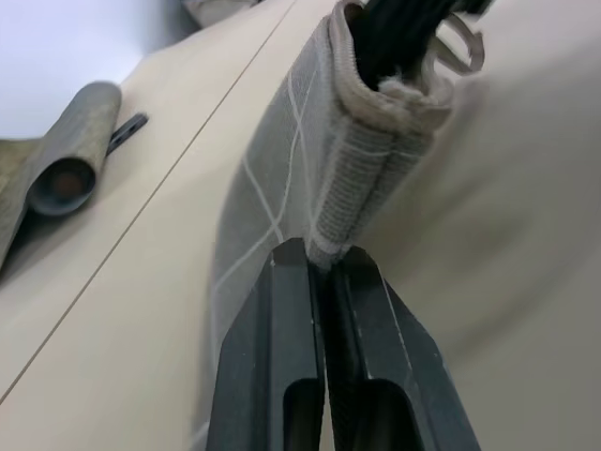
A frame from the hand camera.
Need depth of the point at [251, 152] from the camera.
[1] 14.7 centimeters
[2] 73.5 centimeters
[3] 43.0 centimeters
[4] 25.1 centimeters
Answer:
[1] 14.7 centimeters
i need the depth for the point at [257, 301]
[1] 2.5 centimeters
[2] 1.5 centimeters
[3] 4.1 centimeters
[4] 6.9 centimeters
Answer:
[4] 6.9 centimeters
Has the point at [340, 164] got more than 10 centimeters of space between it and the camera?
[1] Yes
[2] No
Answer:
[2] No
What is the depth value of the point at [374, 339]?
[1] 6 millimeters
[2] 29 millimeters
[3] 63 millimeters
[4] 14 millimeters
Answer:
[3] 63 millimeters
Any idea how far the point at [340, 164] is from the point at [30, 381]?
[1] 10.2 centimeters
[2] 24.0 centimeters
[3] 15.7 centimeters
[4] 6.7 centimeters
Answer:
[2] 24.0 centimeters
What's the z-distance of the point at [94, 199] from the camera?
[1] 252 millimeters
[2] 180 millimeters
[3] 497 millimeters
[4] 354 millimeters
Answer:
[4] 354 millimeters
